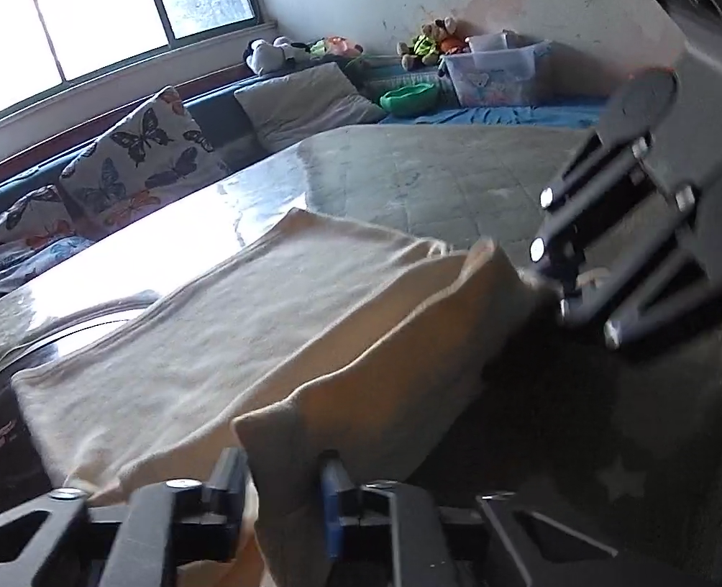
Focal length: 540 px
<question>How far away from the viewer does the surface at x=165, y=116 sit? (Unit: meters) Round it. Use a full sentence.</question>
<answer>From the lens, the surface at x=165, y=116 is about 2.00 m away.</answer>
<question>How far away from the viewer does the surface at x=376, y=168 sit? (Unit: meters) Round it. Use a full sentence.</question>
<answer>From the lens, the surface at x=376, y=168 is about 0.59 m away.</answer>
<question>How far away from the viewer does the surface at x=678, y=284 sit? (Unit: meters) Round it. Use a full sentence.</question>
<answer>From the lens, the surface at x=678, y=284 is about 0.15 m away.</answer>
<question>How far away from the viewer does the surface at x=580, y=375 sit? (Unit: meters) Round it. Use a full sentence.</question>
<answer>From the lens, the surface at x=580, y=375 is about 0.23 m away.</answer>
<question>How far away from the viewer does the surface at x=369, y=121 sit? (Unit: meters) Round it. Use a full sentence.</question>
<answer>From the lens, the surface at x=369, y=121 is about 2.32 m away.</answer>
